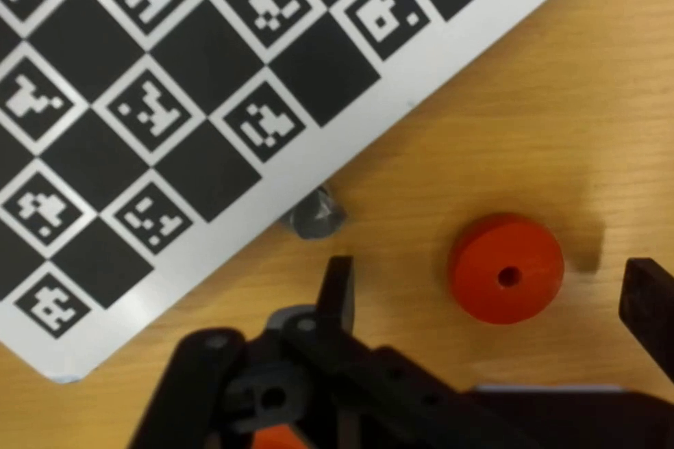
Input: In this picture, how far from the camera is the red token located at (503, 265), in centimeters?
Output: Maybe 15.7 cm.
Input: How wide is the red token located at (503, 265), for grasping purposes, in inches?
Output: Somewhere near 1.5 in.
